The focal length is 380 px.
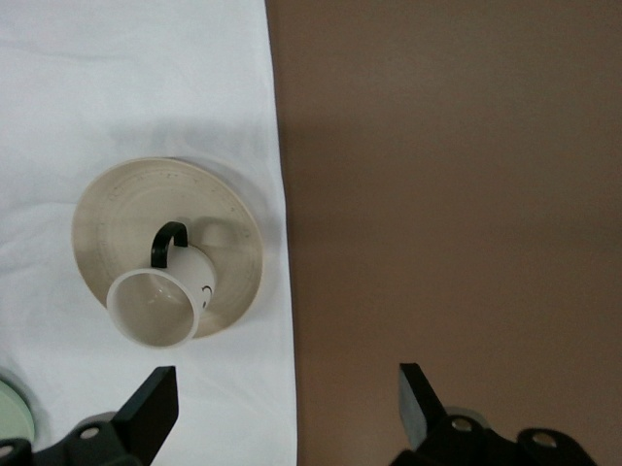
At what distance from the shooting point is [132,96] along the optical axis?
1.305ft

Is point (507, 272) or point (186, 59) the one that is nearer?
point (186, 59)

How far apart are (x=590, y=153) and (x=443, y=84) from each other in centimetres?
17.1

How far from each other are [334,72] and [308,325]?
0.978ft

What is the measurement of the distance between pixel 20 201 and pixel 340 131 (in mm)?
387

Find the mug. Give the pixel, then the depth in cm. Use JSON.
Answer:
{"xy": [155, 306], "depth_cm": 46.6}

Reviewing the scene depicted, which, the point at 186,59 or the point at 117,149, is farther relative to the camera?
the point at 117,149

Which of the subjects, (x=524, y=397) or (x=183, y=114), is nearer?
(x=183, y=114)

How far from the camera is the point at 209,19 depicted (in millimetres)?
370

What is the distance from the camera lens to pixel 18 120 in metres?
0.415

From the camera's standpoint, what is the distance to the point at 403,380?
0.451 ft

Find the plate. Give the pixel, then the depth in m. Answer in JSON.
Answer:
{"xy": [117, 204], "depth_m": 0.429}

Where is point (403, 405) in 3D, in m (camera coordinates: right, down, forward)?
(0.034, 0.065, 0.141)

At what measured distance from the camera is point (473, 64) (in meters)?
0.369

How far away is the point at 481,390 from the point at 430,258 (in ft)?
0.669

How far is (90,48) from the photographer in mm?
385

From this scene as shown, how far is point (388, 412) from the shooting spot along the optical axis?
51.3cm

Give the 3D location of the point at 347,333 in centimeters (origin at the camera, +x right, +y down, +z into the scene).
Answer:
(4.3, 12.6, 47.7)

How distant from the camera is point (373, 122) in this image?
0.394 metres
